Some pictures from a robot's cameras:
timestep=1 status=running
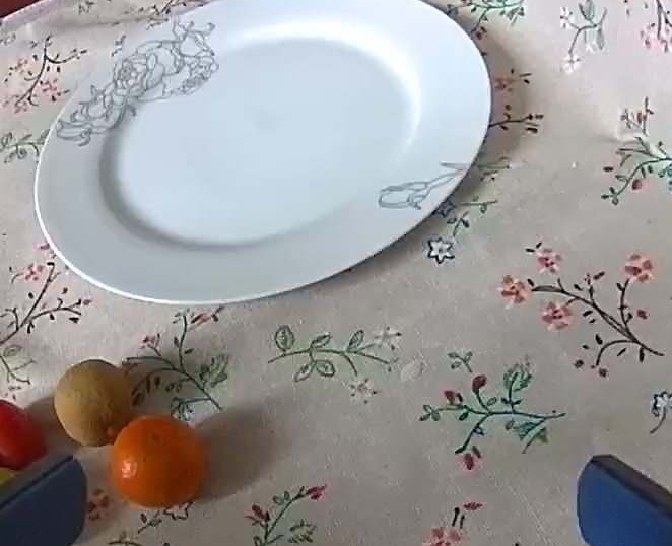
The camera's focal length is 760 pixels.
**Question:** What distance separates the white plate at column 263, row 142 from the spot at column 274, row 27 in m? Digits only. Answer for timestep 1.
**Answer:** 0.085

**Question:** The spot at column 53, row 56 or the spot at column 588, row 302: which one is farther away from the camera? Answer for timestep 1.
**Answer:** spot at column 53, row 56

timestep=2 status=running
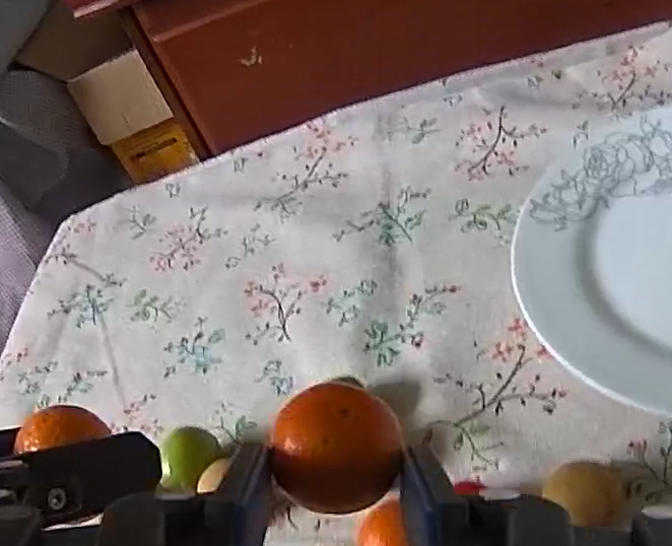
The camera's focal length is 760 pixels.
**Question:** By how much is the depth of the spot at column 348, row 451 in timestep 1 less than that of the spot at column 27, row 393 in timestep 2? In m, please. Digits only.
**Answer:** 0.195

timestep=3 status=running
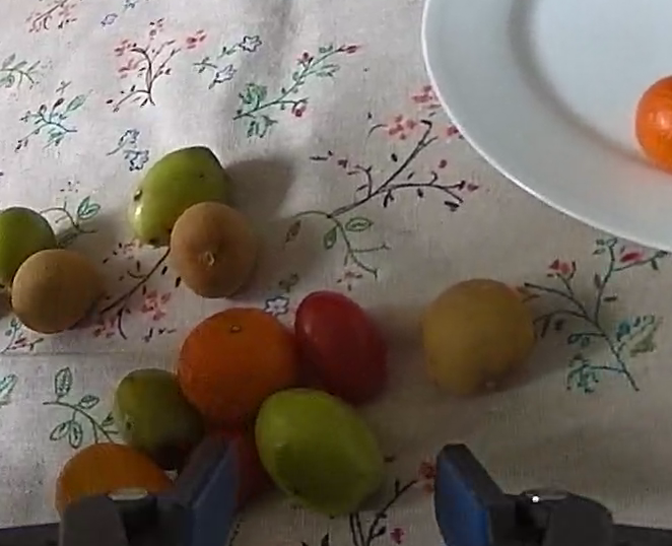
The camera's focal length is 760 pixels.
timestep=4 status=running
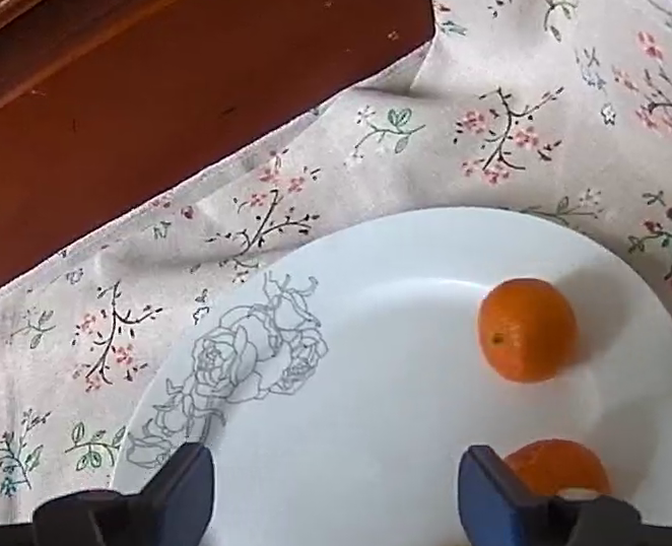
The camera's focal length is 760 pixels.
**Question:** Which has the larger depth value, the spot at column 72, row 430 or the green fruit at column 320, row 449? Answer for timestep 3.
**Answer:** spot at column 72, row 430

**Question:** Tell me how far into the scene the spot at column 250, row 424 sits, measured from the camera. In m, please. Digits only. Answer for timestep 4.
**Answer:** 0.278

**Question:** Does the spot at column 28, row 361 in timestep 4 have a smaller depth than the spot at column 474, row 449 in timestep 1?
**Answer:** no

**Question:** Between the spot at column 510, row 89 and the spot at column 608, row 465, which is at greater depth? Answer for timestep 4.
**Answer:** spot at column 510, row 89

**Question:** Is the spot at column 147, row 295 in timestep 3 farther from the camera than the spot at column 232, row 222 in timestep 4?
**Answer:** no

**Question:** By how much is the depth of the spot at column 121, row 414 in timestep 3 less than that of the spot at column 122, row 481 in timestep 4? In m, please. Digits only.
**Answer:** 0.065

